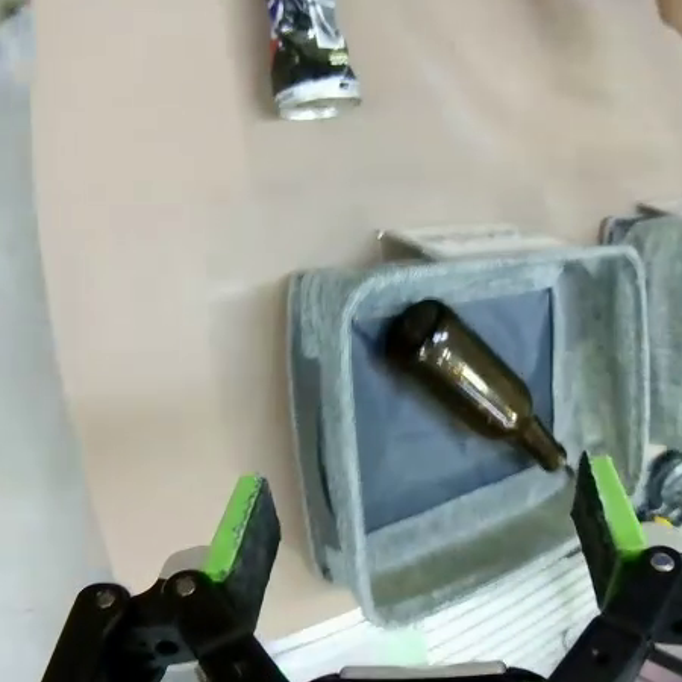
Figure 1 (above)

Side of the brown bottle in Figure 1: right.
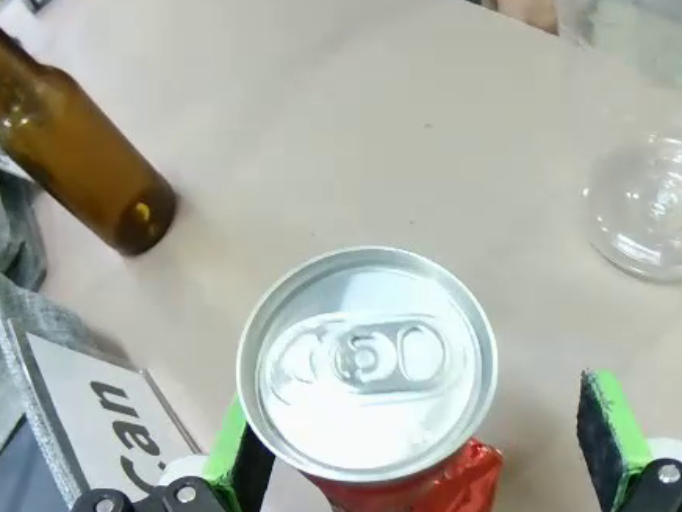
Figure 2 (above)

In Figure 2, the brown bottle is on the left.
